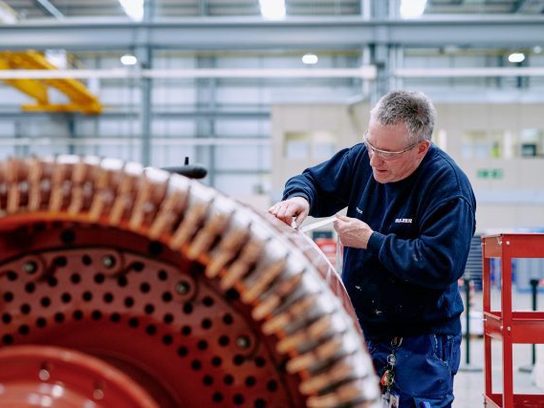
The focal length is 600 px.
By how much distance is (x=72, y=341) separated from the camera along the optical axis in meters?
0.71

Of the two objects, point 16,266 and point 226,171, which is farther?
point 226,171

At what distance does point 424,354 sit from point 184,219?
58.6 inches

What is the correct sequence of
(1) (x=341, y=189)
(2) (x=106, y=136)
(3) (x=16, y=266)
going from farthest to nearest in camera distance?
(2) (x=106, y=136) > (1) (x=341, y=189) > (3) (x=16, y=266)

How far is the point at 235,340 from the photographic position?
2.31 ft

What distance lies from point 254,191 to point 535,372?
12.6m

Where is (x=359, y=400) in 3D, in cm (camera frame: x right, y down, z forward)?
(9, 19, 59)

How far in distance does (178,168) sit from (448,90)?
1269 centimetres

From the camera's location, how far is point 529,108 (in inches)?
485

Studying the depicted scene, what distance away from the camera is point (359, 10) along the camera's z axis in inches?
630

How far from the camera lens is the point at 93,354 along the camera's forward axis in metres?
0.70

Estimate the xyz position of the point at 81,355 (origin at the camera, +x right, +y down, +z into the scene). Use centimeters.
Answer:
(-20, 16, 63)

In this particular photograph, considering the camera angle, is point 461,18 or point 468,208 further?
point 461,18

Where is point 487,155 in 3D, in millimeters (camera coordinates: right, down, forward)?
(4500, -1020, 12567)

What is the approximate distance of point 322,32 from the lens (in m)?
9.70

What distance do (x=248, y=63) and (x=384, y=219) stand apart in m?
16.8

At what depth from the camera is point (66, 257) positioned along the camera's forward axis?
2.30ft

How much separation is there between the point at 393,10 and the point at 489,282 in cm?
878

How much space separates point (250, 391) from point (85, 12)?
1749 centimetres

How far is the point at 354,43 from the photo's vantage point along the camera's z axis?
32.4 feet

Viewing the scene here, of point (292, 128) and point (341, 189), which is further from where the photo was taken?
point (292, 128)

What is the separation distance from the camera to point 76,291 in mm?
700

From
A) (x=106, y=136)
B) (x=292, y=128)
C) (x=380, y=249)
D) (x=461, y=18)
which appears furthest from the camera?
(x=106, y=136)
